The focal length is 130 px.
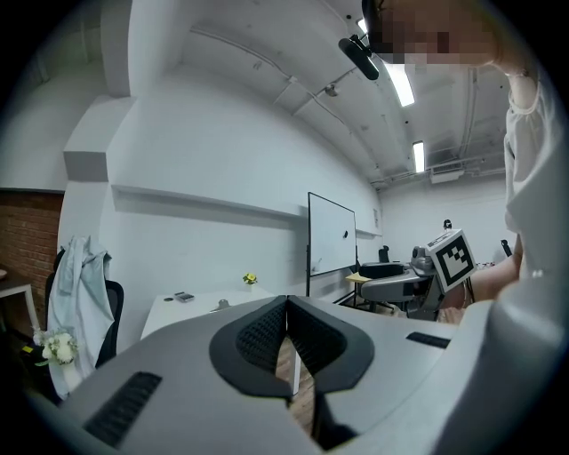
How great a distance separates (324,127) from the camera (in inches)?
81.63

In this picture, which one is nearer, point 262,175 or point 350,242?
point 262,175

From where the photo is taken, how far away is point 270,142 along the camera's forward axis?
1391mm

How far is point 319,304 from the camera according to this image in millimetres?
90

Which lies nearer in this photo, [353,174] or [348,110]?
[348,110]

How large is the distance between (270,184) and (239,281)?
983 mm

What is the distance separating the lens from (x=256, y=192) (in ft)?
3.921

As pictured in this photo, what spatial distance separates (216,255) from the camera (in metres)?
1.052

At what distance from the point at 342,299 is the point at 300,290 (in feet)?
3.870

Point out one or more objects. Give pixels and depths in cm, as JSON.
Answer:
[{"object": "clip", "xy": [222, 303], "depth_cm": 65.7}]

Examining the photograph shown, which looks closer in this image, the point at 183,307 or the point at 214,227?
the point at 183,307

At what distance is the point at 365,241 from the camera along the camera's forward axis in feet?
9.947

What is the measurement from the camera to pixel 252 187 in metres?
1.169

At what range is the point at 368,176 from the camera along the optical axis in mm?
3585

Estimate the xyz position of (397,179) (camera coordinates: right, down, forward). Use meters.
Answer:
(3.730, -1.527, 3.512)

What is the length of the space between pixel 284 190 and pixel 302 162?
0.607 meters

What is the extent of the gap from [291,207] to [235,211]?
0.586 metres

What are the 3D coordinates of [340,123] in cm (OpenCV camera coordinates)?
(101.3, -184.2, 195.9)
